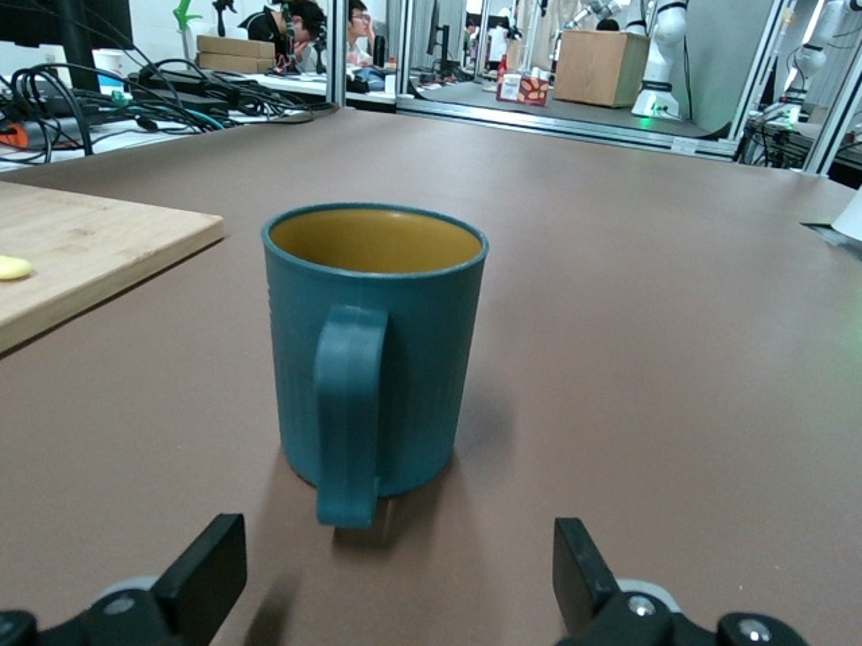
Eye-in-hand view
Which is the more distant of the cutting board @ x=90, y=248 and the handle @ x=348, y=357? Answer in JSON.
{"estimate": "cutting board"}
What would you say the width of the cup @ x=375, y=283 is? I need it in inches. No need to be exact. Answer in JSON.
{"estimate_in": 3}
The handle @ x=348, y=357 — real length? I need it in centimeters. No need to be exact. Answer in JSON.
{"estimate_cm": 7}
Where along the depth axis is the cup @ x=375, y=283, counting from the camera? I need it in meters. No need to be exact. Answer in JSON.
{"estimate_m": 0.16}
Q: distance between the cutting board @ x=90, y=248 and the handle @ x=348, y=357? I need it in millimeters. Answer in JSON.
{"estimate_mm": 298}
